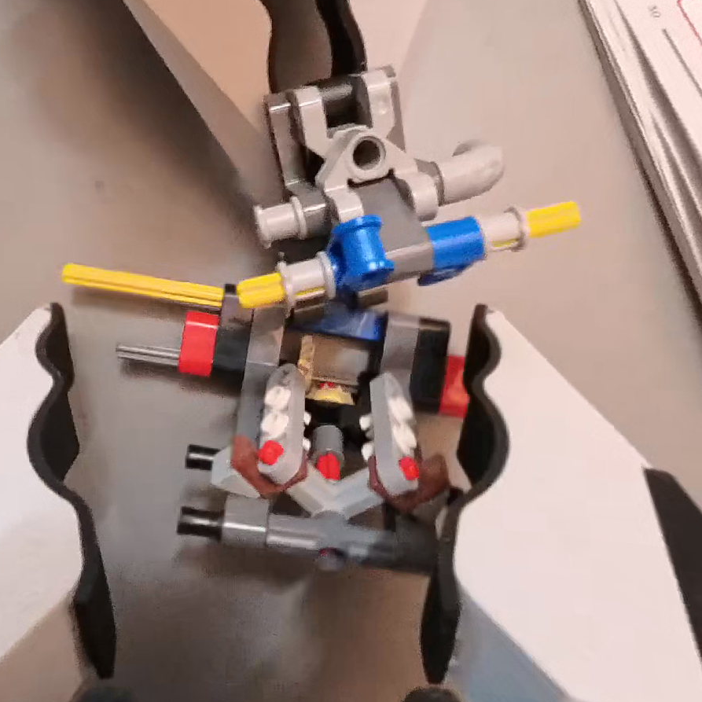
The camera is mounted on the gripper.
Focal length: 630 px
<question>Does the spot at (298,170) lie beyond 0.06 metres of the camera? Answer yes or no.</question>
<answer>Yes.</answer>
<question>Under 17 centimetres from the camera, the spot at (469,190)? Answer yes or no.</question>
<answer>Yes.</answer>
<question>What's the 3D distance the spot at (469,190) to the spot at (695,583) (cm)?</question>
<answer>~6.9 centimetres.</answer>
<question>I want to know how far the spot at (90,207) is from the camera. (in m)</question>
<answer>~0.158 metres.</answer>
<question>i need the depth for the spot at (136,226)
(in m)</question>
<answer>~0.160 metres.</answer>
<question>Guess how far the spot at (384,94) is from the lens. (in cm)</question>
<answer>~11.2 centimetres.</answer>
